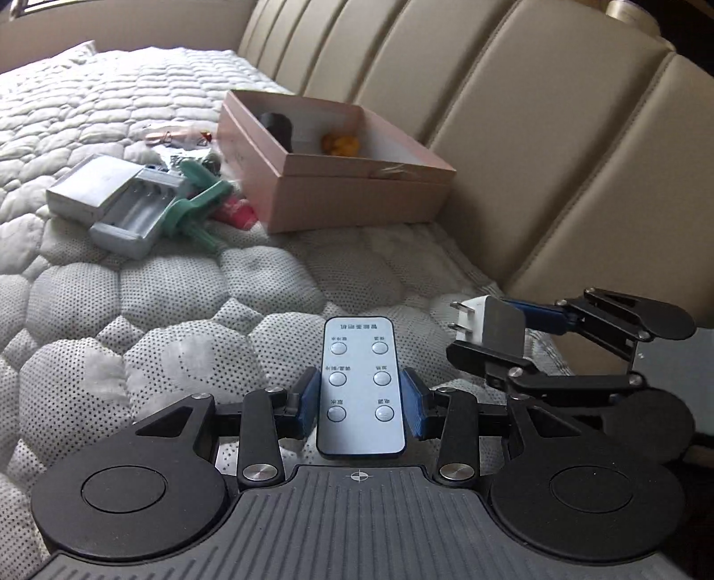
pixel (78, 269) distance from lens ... 16.2cm
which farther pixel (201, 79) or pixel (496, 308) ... pixel (201, 79)
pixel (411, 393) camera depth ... 11.5cm
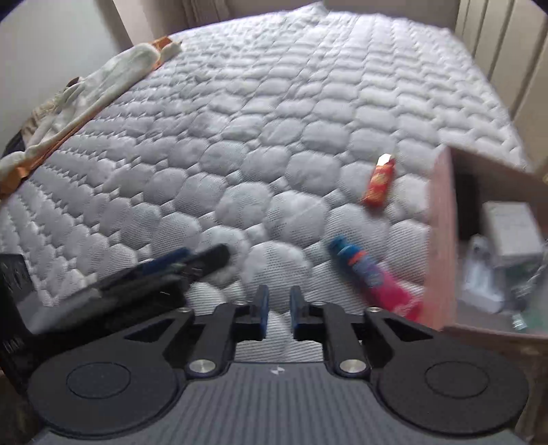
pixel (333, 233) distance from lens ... 26.8cm
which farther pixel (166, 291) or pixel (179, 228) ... pixel (179, 228)
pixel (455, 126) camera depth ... 33.1cm
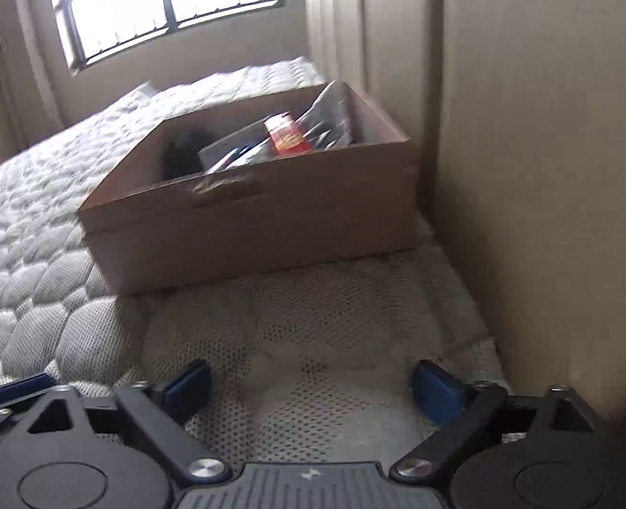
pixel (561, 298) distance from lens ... 9.1cm
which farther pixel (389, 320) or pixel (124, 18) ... pixel (124, 18)
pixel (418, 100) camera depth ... 20.3cm
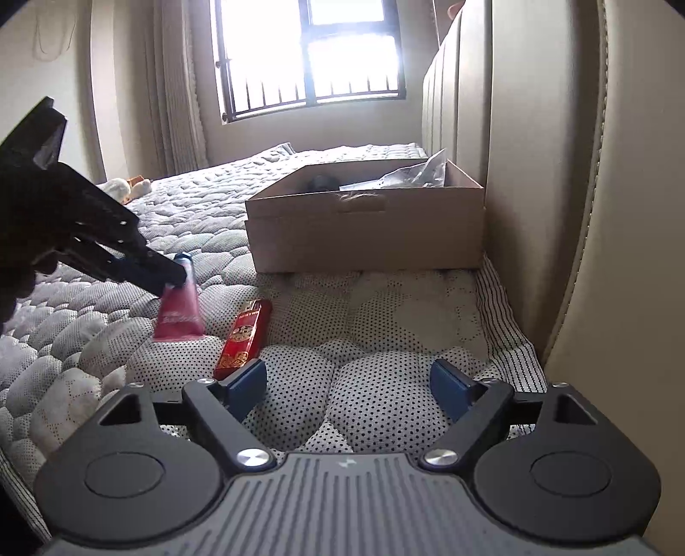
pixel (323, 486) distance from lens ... 4.8cm
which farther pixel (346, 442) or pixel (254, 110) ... pixel (254, 110)
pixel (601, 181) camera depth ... 9.2cm
